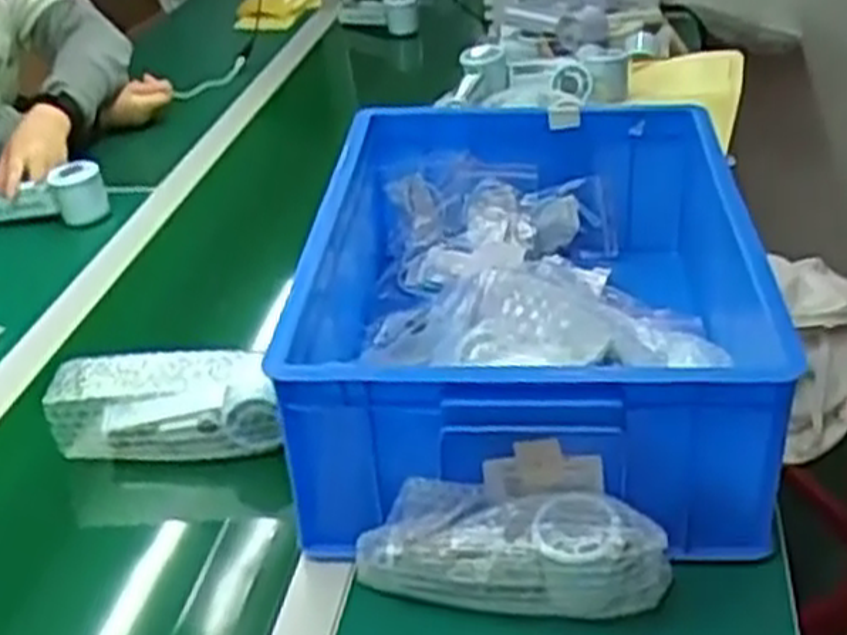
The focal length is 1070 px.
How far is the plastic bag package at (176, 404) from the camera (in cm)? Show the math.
Opposite edges: (43, 410), (276, 403)
Actual size ≈ 18.9 cm
Size in the image = sqrt((276 - 43)^2 + (410 - 403)^2) = 233 px
Distance = focal length * actual size / size in the image = 1070 * 18.9 / 233 = 86.8 cm
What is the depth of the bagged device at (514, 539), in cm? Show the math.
Opposite edges: (356, 541), (671, 567)
Actual size ≈ 21.0 cm
Size in the image = sqrt((671 - 356)^2 + (567 - 541)^2) = 316 px
Distance = focal length * actual size / size in the image = 1070 * 21.0 / 316 = 71.1 cm
